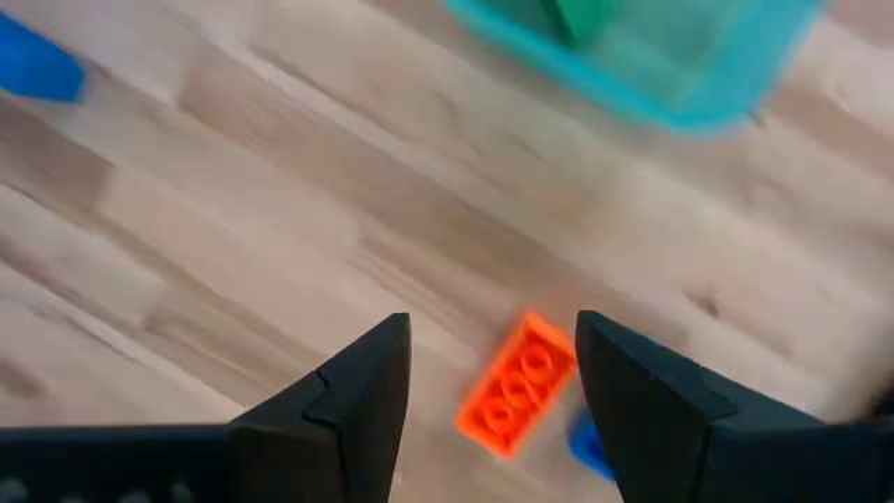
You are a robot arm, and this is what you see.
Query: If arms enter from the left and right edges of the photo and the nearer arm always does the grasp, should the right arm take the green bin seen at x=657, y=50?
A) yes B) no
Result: A)
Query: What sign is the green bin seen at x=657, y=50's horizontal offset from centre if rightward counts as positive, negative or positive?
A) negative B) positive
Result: B)
